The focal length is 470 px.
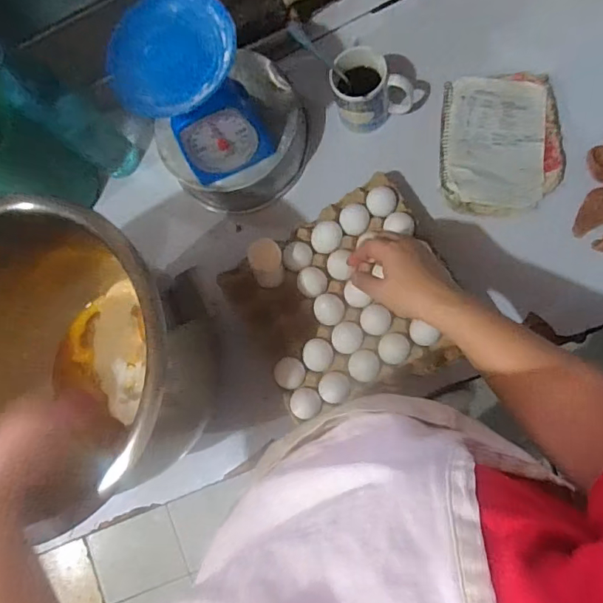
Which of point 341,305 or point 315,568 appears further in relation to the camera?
point 341,305

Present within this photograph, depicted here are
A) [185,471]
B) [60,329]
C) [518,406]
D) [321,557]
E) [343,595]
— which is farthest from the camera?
[60,329]

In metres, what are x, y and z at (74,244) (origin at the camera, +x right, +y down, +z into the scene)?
(-0.368, -0.090, 0.789)

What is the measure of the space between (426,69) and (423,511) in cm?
78.6

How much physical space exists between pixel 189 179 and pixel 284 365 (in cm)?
34.4

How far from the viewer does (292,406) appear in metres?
0.643

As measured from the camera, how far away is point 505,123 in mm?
714

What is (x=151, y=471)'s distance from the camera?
56.5 centimetres

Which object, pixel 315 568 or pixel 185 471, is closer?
pixel 315 568

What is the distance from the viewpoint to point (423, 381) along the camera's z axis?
63.1cm

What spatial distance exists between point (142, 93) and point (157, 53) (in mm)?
55

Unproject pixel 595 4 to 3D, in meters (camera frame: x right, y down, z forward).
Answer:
(0.466, -0.467, 0.755)

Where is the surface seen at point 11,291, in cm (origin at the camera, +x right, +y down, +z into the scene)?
(-42.1, -1.3, 70.6)

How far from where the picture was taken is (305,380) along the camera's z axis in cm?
65.7

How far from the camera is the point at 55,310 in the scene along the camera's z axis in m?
0.780

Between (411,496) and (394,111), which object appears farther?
(394,111)

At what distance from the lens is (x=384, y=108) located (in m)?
0.755

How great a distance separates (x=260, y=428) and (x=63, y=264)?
41.2 centimetres

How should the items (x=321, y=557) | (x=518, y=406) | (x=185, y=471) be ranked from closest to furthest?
(x=321, y=557) < (x=518, y=406) < (x=185, y=471)

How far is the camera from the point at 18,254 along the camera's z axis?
70.8cm

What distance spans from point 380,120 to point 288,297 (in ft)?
1.057

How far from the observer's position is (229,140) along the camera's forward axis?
66.9 centimetres

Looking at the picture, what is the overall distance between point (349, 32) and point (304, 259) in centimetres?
41.8
